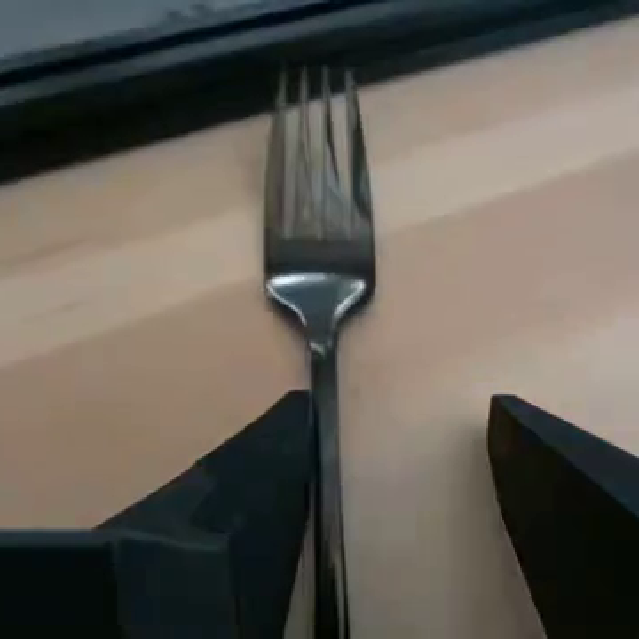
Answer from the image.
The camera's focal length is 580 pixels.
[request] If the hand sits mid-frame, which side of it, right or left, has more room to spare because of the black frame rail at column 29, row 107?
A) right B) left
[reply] A)
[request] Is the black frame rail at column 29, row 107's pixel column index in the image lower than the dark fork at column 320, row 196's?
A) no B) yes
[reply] B)
